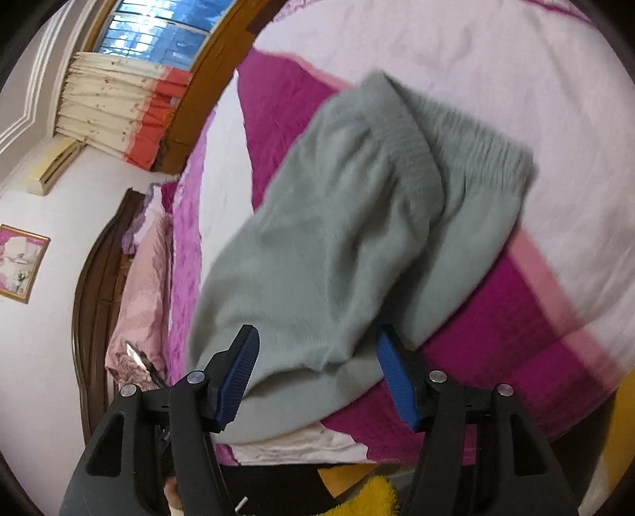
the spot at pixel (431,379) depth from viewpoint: 71 millimetres
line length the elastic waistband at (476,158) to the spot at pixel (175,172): 2832 millimetres
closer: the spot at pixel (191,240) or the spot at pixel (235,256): the spot at pixel (235,256)
